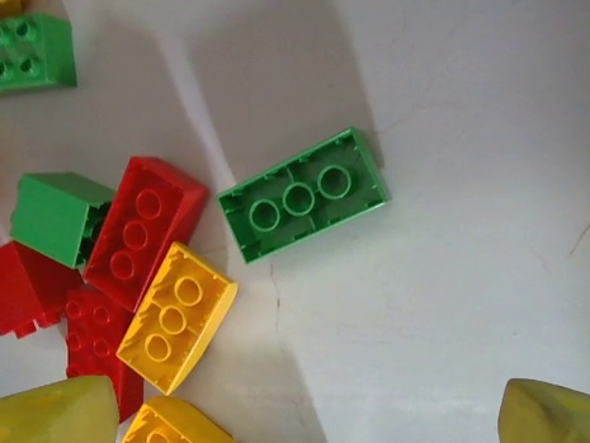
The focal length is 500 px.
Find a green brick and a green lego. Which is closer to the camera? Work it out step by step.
Green brick: pixel (331, 184), depth: about 19.7 cm
Green lego: pixel (57, 217), depth: about 22.1 cm
Compare the depths: 19.7 < 22.1
Closer: green brick
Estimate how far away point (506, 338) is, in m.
0.20
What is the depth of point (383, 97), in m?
0.20
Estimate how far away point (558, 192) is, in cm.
18.9
